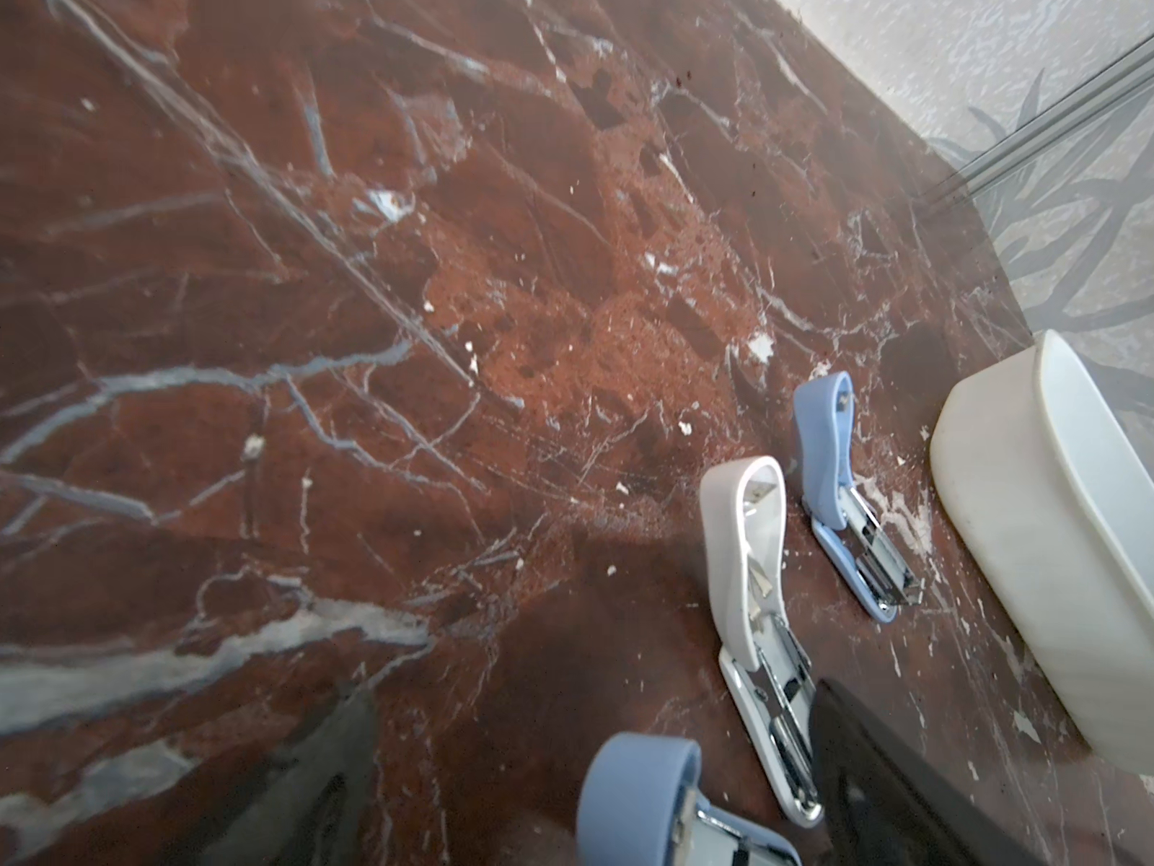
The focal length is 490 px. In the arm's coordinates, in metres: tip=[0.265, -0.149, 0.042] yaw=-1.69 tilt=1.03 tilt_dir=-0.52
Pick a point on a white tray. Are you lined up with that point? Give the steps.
White tray: pixel (1024, 540)
Where the gripper would land if lowered straight down: (508, 706)
Gap right in the picture ≈ 0.278 m
Gap up in the picture ≈ 0.066 m
Picture right, in the arm's axes = (cos(yaw), sin(yaw)) = (cos(-1.69), sin(-1.69)) = (-0.119, -0.993)
Picture up, in the arm's axes = (-sin(yaw), cos(yaw)) = (0.993, -0.119)
Move = gap right · picture right + gap up · picture up = 0.278 · (-0.119, -0.993) + 0.066 · (0.993, -0.119) = (0.032, -0.284) m
New position = tip + move = (0.265, -0.149) + (0.032, -0.284) = (0.297, -0.433) m
Length of the move = √(0.032² + (-0.284)²) = 0.286 m
Lined up (within 0.02 m)? 0.286 ≥ 0.02, so no
